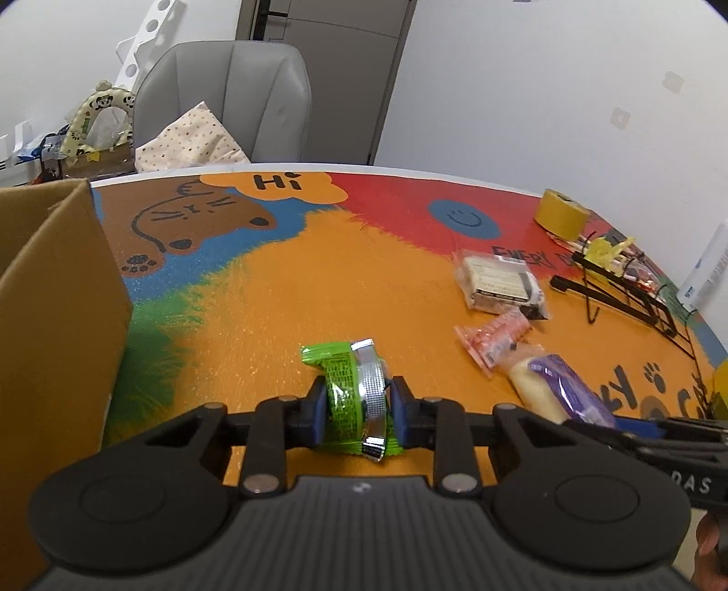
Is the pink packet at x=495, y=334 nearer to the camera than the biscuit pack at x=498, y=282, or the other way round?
That would be the pink packet.
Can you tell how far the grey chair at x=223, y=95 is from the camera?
About 28.8 in from the camera.
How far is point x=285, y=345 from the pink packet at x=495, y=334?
Around 5.3 in, point to point.
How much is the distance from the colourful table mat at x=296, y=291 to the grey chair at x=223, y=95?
My estimate is 31.9 in.
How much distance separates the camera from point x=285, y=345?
7.7 in, roughly.
